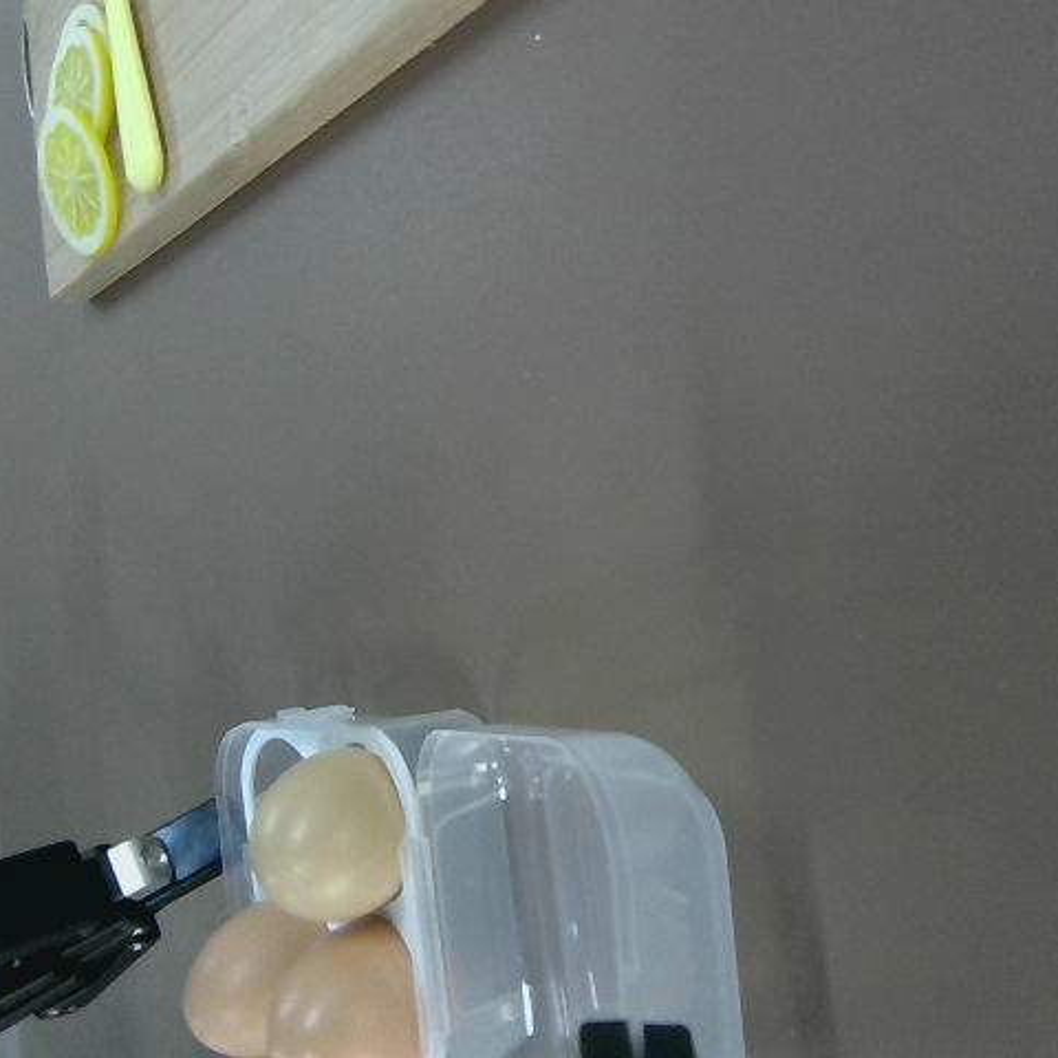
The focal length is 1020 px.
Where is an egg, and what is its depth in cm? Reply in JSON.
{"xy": [327, 827], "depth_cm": 25.7}
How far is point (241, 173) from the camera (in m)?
0.36
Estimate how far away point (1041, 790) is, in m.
0.18
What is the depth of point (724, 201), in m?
0.22
